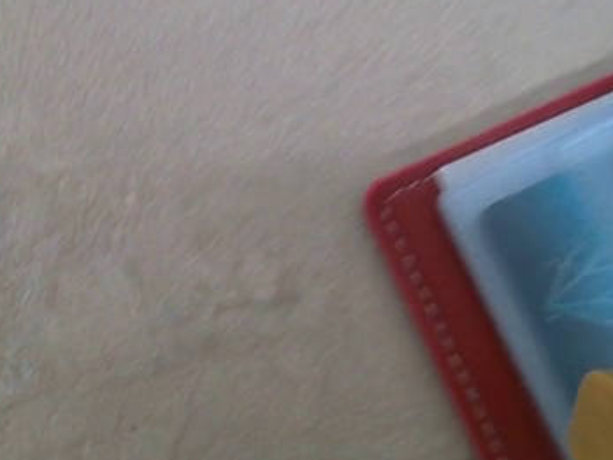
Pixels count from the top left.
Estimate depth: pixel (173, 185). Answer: 12.1cm.
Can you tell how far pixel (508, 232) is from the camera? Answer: 11.6cm.
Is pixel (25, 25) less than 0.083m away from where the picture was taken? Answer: No.
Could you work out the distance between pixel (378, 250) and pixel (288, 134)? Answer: 2.5cm.
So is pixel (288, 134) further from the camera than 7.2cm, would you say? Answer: Yes.
